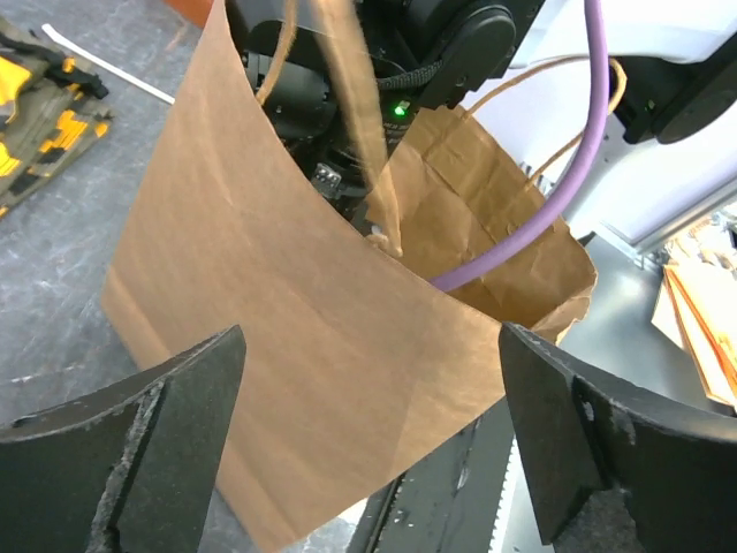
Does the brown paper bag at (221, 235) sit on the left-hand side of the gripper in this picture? Yes.
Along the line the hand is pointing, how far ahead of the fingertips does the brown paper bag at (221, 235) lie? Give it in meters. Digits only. 0.066
